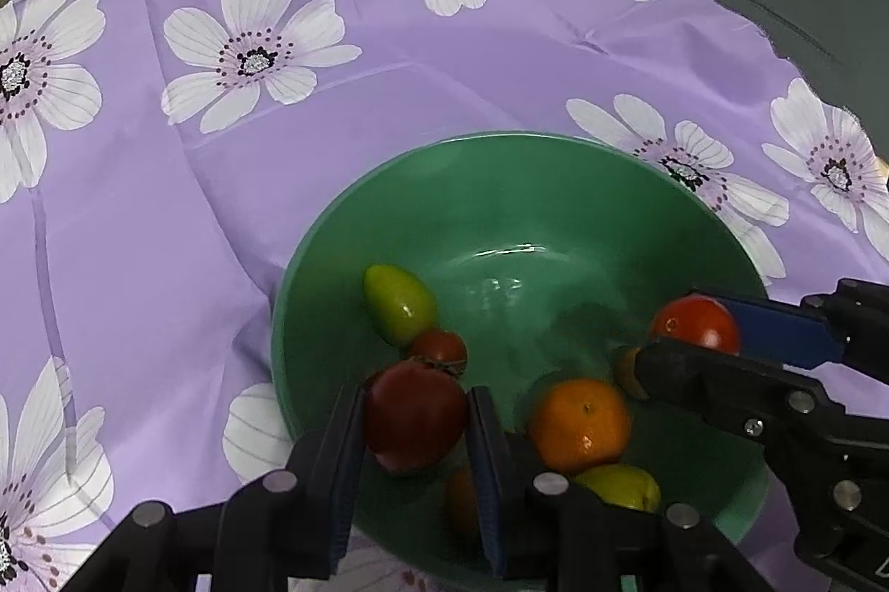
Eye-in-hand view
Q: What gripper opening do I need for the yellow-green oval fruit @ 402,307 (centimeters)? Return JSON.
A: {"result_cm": 3.1}
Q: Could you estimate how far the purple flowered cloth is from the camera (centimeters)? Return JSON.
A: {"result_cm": 31.6}
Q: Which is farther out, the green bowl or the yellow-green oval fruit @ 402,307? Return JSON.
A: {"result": "green bowl"}
